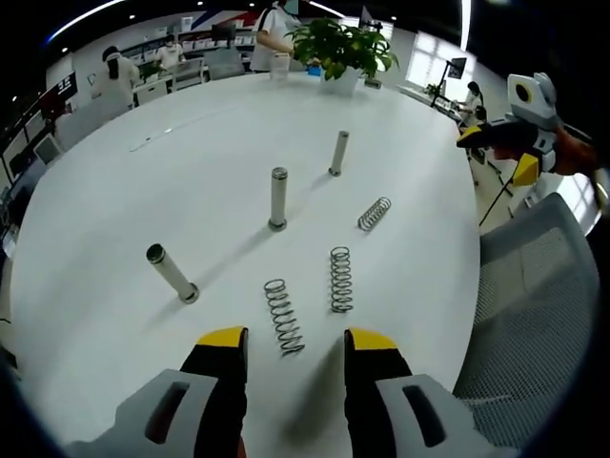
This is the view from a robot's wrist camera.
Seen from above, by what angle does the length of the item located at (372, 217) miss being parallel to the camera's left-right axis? 47°
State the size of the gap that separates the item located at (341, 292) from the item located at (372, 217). 2.9 cm
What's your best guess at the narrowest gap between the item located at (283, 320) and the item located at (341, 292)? 2.7 cm
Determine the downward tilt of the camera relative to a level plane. 49°
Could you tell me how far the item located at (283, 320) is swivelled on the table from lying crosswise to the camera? 71°
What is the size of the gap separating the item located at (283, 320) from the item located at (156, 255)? 5.0 cm
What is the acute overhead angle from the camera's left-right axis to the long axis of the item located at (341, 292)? 87°
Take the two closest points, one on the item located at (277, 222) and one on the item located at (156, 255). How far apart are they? 8.3 cm
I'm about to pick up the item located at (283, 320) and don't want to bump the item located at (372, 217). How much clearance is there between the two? 9.1 cm
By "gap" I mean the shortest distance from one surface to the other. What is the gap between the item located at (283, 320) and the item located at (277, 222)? 4.9 cm
